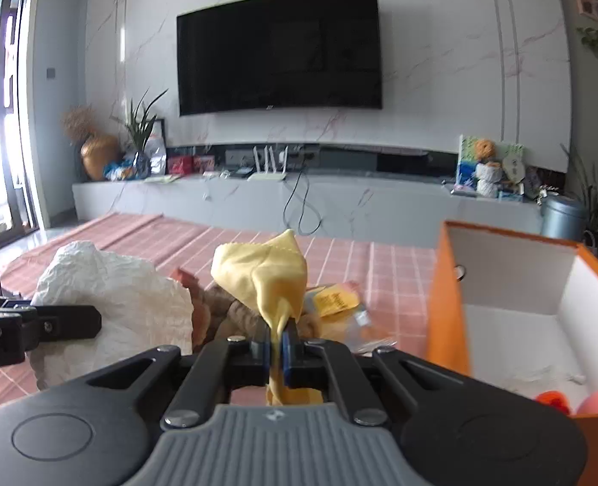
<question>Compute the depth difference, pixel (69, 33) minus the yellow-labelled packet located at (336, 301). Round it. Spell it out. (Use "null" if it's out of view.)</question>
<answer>One hundred thirty-six centimetres.</answer>
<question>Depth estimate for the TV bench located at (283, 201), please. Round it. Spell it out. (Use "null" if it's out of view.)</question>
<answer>One hundred sixty-one centimetres.</answer>
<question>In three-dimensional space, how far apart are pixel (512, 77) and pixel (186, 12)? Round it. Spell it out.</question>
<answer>One hundred ninety-seven centimetres.</answer>
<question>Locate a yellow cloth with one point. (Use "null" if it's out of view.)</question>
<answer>(270, 276)</answer>
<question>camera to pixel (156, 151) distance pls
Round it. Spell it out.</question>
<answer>One hundred ninety-four centimetres.</answer>
